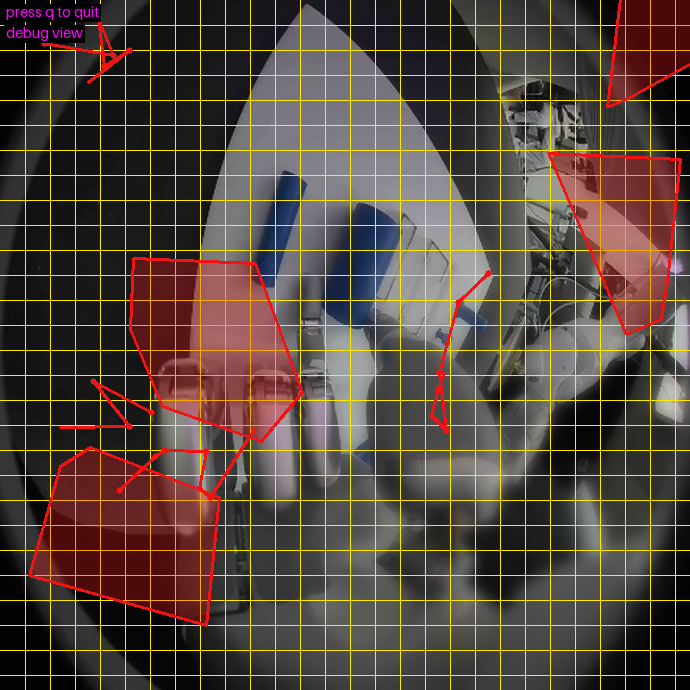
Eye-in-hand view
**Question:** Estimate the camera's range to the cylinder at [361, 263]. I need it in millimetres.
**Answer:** 111

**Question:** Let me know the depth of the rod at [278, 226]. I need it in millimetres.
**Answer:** 89

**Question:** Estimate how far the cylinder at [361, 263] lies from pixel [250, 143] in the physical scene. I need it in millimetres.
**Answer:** 84

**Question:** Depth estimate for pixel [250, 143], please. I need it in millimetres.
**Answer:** 73

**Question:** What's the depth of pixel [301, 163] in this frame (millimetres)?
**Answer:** 90

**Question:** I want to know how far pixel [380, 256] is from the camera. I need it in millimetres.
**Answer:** 111

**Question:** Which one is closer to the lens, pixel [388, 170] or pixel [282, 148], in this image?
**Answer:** pixel [282, 148]

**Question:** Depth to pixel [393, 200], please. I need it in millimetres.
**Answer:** 128

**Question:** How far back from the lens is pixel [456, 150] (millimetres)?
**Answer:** 134

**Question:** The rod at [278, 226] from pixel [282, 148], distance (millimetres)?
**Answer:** 38

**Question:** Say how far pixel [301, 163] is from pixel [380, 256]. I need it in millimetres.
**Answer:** 65

